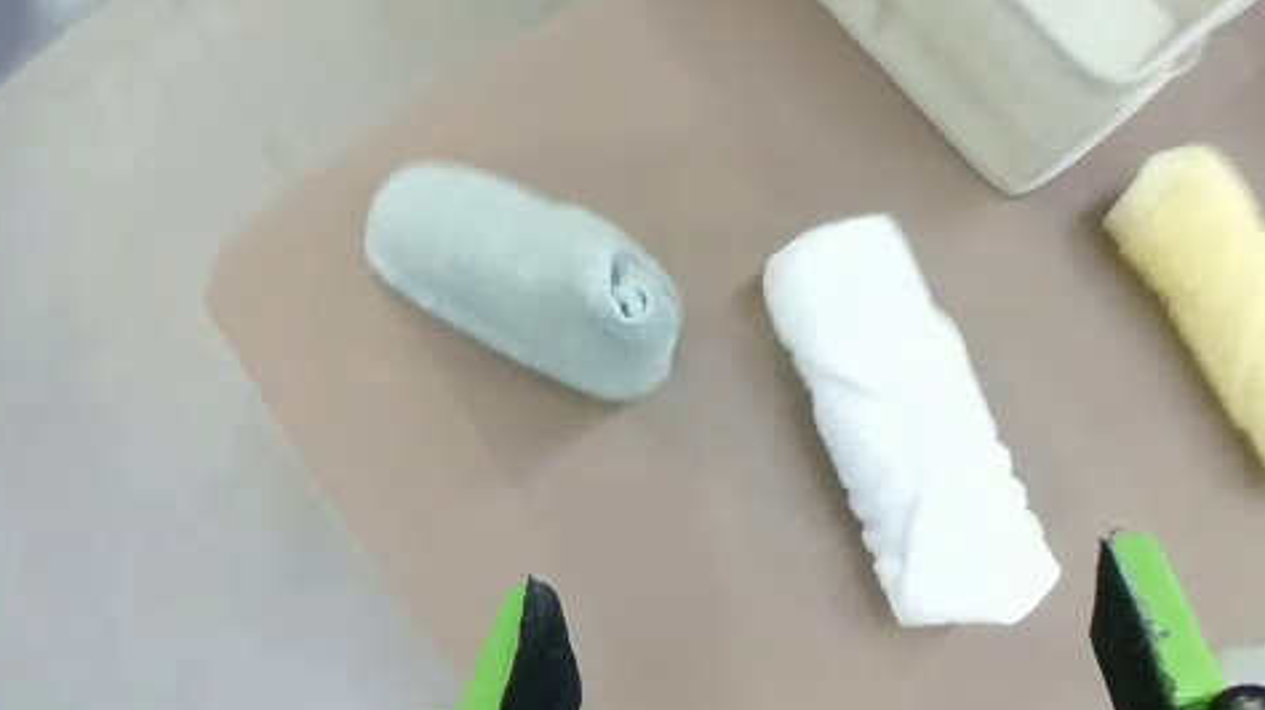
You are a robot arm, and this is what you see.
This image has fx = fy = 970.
What's the minimum gripper opening that fits around the white towel at [930, 481] in millimetres? Number only.
80
what length is the white towel at [930, 481]
Measure in millimetres. Number only.
211
